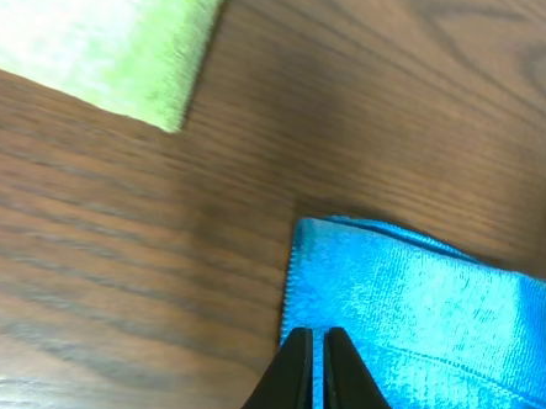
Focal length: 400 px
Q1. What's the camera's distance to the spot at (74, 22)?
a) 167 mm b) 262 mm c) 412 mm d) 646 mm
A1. a

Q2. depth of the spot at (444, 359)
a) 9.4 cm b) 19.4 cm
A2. b

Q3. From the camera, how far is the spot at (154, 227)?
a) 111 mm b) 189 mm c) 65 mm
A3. b

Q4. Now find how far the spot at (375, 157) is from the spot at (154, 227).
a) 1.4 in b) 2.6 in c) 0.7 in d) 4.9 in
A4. d

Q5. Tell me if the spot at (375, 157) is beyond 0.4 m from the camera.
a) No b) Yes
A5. a

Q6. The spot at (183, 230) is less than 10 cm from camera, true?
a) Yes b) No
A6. b

